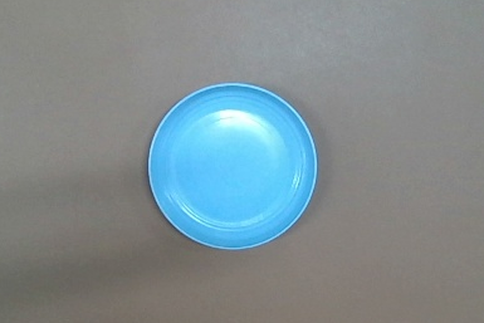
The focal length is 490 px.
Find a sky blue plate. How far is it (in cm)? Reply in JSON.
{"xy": [233, 160], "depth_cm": 59.0}
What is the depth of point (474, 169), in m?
0.604
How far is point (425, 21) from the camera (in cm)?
56.5
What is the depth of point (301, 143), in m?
0.583
